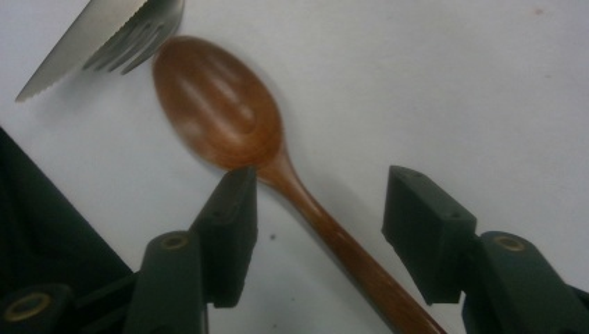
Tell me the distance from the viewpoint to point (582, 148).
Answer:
Somewhere near 0.139 metres.
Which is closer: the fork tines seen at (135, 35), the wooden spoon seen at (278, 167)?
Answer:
It looks like the wooden spoon is nearer.
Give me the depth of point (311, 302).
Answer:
Around 0.134 metres.
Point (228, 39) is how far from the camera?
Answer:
About 0.142 metres.
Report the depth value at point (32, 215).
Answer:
It's 0.136 metres away.
